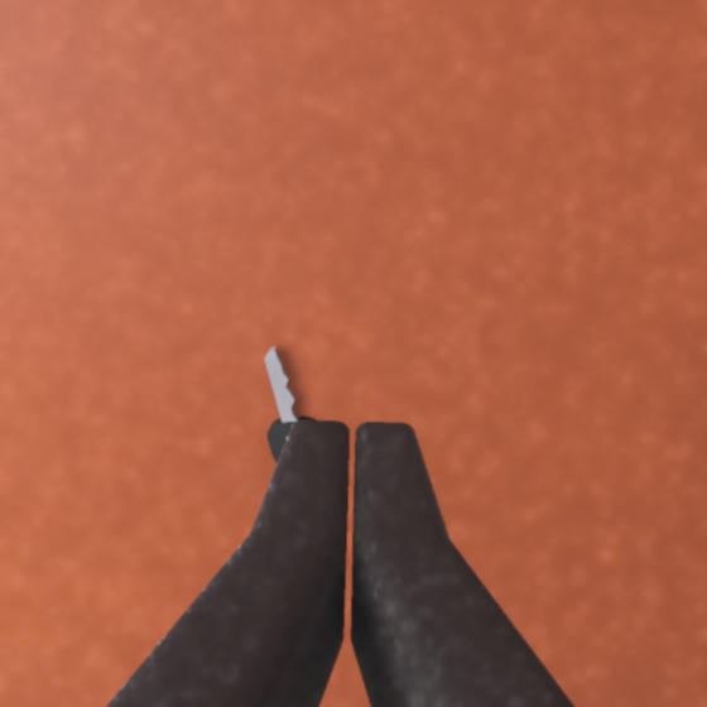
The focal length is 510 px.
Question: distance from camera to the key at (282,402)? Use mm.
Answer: 176 millimetres.

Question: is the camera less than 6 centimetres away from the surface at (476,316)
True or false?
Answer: False.

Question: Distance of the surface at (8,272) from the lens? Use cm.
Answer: 16.8 centimetres.

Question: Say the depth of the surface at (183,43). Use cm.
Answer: 13.1 centimetres.

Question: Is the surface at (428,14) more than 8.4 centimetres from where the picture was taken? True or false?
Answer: True.

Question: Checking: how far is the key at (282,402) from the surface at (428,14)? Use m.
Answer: 0.120 metres.

